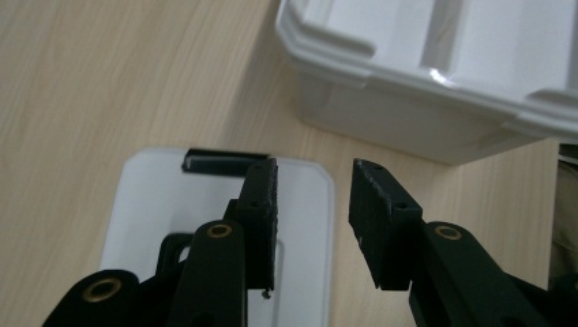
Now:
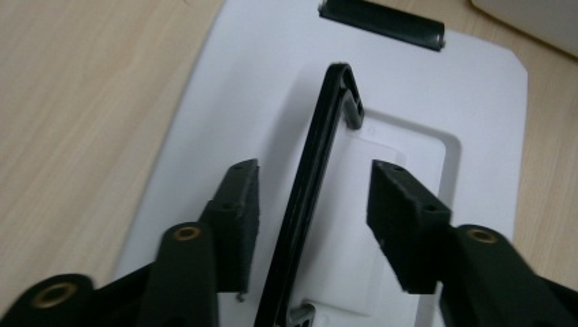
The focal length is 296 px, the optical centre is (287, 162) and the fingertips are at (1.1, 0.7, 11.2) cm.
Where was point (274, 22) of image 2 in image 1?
[155, 184]
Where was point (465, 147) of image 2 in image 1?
[287, 246]
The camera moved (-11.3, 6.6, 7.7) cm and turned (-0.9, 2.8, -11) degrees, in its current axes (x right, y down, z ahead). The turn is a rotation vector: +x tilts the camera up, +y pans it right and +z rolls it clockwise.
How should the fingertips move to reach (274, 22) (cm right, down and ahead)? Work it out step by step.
Match in image 1: (155, 184)
Lens distortion: small
With the camera's turn undone = (155, 184) rotated by (0.9, -2.8, 11) degrees = (136, 152)
Shift in x = 136 - 274 = -138 px
Pixels from centre = 136 - 287 = -151 px
Depth = (focal length · move right - pixels from centre · move ahead) / shift = (296 · (-11.3) - (-151) · 7.7) / (-138) = (-3344.8 - (-1162.7)) / (-138) = -2182.1 / (-138) = 15.8 cm
Right of the camera = (x - centre x) · depth / focal length = (274 - 287) · 15.8 / 296 = -0.7 cm
Down from the camera = (y - centre y) · depth / focal length = (22 - 162) · 15.8 / 296 = -7.5 cm
Offset = (right, down, depth) - fingertips = (-0.7, -7.5, 15.8) - (1.1, 0.7, 11.2) = (-1.8, -8.2, 4.6) cm
Would the fingertips close on that exact spot? no
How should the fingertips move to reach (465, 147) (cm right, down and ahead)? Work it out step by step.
Match in image 1: (287, 246)
Lens distortion: small
With the camera's turn undone = (287, 246) rotated by (0.9, -2.8, 11) degrees = (257, 238)
Shift in x = 257 - 465 = -208 px
Pixels from centre = 257 - 287 = -30 px
Depth = (focal length · move right - pixels from centre · move ahead) / shift = (296 · (-11.3) - (-30) · 7.7) / (-208) = (-3344.8 - (-231)) / (-208) = -3113.8 / (-208) = 15.0 cm
Right of the camera = (x - centre x) · depth / focal length = (465 - 287) · 15.0 / 296 = 9.0 cm
Down from the camera = (y - centre y) · depth / focal length = (147 - 162) · 15.0 / 296 = -0.8 cm
Offset = (right, down, depth) - fingertips = (9.0, -0.8, 15.0) - (1.1, 0.7, 11.2) = (7.9, -1.5, 3.8) cm
Would the fingertips close on that exact spot? no
